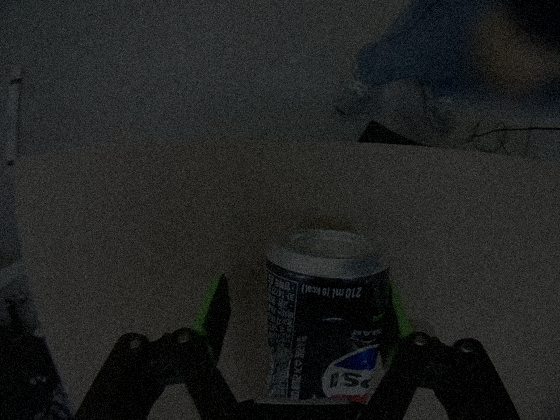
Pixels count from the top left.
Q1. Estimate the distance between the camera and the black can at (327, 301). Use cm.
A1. 11.1 cm

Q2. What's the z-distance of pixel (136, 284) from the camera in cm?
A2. 16.2 cm

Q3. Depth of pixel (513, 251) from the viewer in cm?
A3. 16.2 cm

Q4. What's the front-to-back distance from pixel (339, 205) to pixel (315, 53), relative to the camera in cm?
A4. 72.9 cm

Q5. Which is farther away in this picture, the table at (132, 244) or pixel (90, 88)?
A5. pixel (90, 88)

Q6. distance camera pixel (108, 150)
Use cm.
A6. 14.6 cm

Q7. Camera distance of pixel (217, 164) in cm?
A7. 14.9 cm

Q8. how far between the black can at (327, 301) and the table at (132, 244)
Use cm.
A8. 10.7 cm

